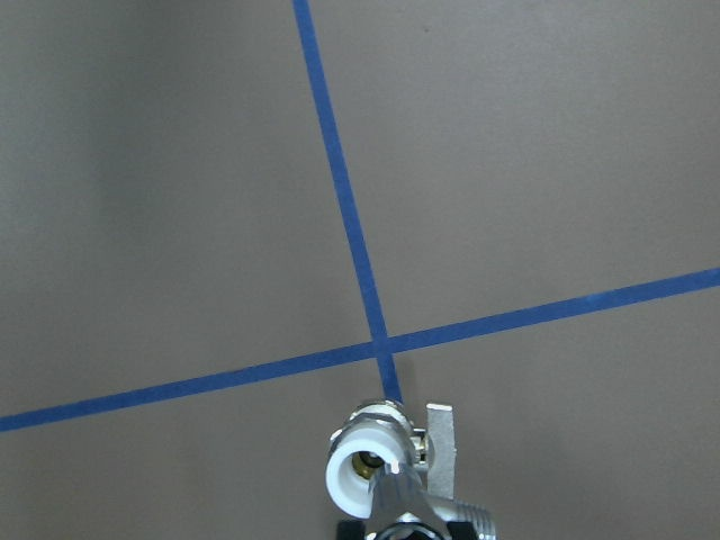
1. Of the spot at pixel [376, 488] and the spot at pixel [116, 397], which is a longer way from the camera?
The spot at pixel [116, 397] lies farther out.
